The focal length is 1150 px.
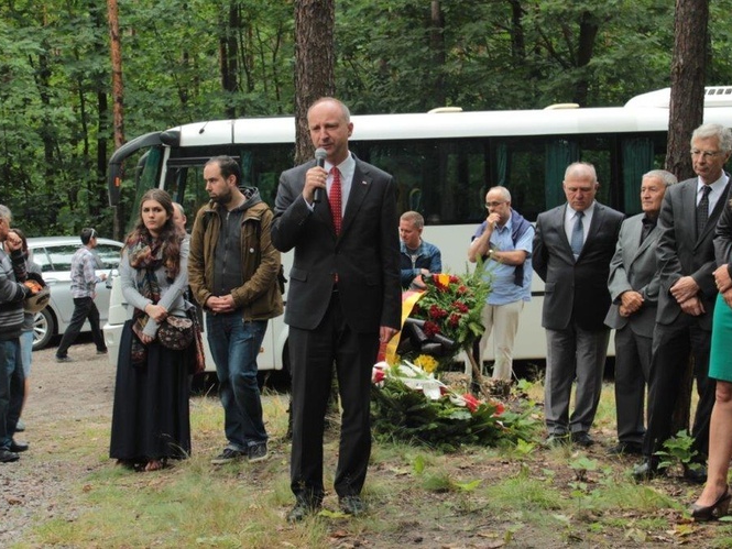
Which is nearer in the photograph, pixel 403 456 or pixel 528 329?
pixel 403 456

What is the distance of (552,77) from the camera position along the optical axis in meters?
22.9

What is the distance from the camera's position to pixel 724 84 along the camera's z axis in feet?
72.4

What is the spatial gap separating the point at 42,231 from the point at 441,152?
18.6m

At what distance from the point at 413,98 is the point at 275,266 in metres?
15.7

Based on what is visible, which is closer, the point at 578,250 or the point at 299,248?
the point at 299,248

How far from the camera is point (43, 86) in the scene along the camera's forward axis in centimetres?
3003

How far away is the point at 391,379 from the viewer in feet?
26.4

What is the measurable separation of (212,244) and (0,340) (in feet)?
7.14

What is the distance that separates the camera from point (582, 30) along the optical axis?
74.6ft

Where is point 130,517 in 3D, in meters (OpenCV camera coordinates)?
(-1.35, 1.40, 6.60)

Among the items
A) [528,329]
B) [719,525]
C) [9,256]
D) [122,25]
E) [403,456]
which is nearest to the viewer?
[719,525]

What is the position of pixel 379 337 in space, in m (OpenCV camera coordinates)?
(0.07, 0.34, 6.22)

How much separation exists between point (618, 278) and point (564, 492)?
1769mm

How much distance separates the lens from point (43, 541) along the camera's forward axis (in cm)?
624

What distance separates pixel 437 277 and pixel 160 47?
22752 mm

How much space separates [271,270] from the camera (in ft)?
26.4

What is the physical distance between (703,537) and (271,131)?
983cm

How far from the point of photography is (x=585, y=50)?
75.5 ft

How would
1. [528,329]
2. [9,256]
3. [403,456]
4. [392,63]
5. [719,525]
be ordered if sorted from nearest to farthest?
[719,525]
[403,456]
[9,256]
[528,329]
[392,63]

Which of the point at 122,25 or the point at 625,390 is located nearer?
the point at 625,390

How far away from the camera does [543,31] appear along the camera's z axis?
899 inches

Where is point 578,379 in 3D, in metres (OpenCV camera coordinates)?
(1.56, 0.77, 8.47)
